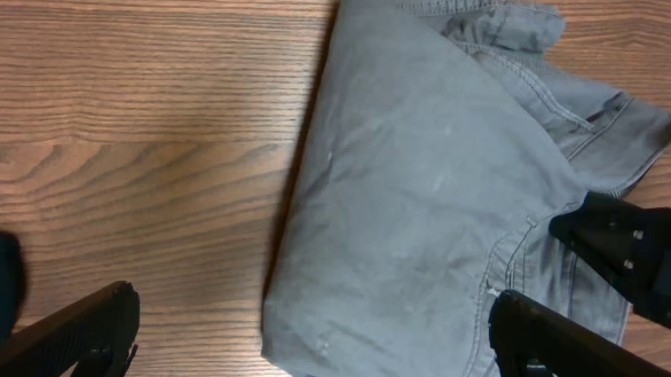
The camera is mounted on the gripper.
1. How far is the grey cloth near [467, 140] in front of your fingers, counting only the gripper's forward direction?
18.1cm
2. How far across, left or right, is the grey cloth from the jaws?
10.9cm to the right
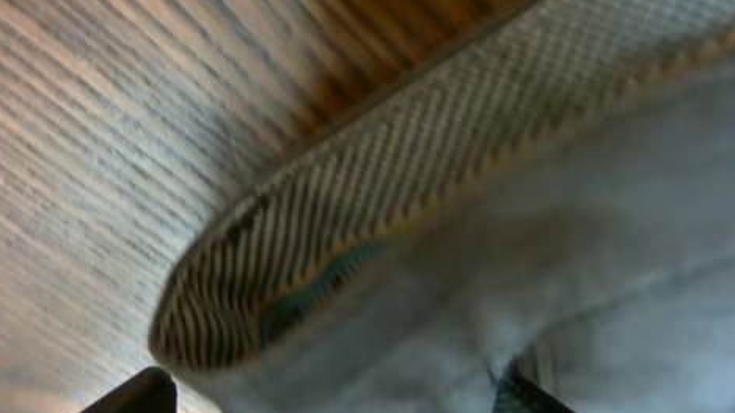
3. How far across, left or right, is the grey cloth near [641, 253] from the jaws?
5.3cm to the right
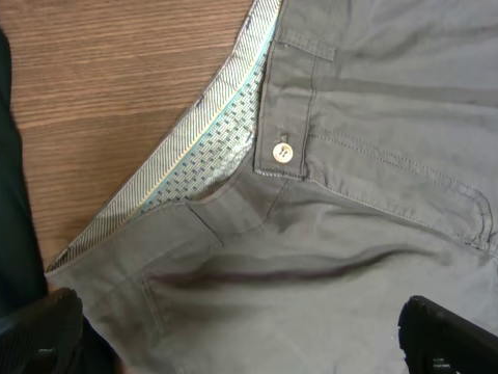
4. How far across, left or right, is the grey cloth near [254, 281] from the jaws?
1.0cm to the right
